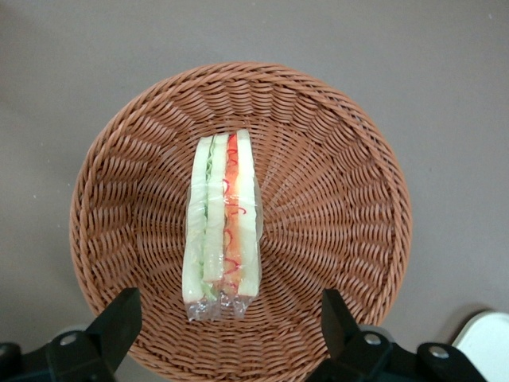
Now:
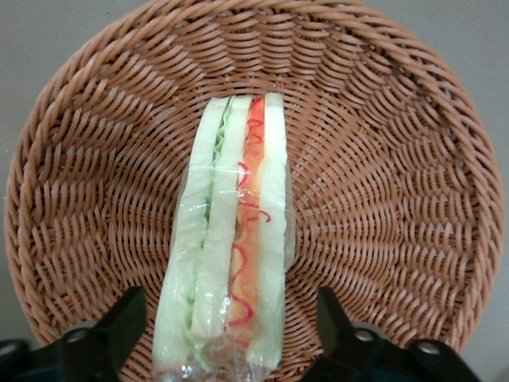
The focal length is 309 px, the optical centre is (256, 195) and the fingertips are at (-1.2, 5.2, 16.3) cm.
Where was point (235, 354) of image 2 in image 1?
[230, 290]
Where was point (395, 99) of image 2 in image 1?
[325, 123]
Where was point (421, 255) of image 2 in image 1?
[365, 230]
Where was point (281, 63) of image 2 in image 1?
[245, 108]
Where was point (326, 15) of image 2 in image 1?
[268, 79]
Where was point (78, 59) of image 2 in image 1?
[112, 125]
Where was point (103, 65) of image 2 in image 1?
[128, 127]
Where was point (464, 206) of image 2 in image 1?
[382, 190]
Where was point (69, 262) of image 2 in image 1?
[113, 264]
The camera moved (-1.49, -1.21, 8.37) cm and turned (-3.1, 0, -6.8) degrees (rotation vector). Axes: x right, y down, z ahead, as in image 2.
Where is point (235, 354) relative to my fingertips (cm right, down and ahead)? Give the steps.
Match in image 1: (230, 290)
Lens distortion: small
Without the rotation = (230, 290) rotated by (3.1, 0, 6.8) degrees = (220, 268)
Shift in y = 268 - 354 = -86 px
Pixels from centre = 268 - 195 = 73 px
Depth = (focal length * move down - pixels from centre * move ahead) / shift = (309 * (-1.21) - 73 * 8.37) / (-86) = (-373.89 - 611.01) / (-86) = -984.9 / (-86) = 11.5 cm
Right of the camera = (x - centre x) * depth / focal length = (235 - 256) * 11.5 / 309 = -0.8 cm
Down from the camera = (y - centre y) * depth / focal length = (354 - 195) * 11.5 / 309 = 5.9 cm
Offset = (right, down, depth) - fingertips = (-0.8, 5.9, 11.5) - (-1.2, 5.2, 16.3) = (0.4, 0.7, -4.8) cm
Between the fingers? maybe
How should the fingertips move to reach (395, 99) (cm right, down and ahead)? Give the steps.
Match in image 1: (325, 123)
Lens distortion: small
Without the rotation = (325, 123) rotated by (3.1, 0, 6.8) degrees = (335, 114)
Shift in x = 335 - 395 = -60 px
Pixels from centre = 335 - 256 = 79 px
Depth = (focal length * move right - pixels from centre * move ahead) / shift = (309 * (-1.49) - 79 * 8.37) / (-60) = (-460.41 - 661.23) / (-60) = -1121.64 / (-60) = 18.7 cm
Right of the camera = (x - centre x) * depth / focal length = (395 - 256) * 18.7 / 309 = 8.4 cm
Down from the camera = (y - centre y) * depth / focal length = (99 - 195) * 18.7 / 309 = -5.8 cm
Offset = (right, down, depth) - fingertips = (8.4, -5.8, 18.7) - (-1.2, 5.2, 16.3) = (9.6, -11.0, 2.4) cm
Between the fingers? no
